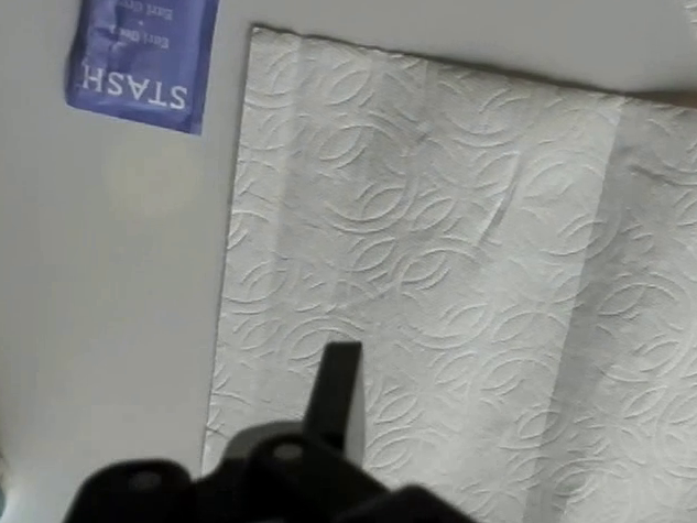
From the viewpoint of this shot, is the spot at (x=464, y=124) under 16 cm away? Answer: No
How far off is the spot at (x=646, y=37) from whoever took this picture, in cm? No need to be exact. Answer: 37
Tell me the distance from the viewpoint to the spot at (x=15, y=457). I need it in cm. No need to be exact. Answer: 46
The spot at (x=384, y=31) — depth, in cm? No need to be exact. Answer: 38
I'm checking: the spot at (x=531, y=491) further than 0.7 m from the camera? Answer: No
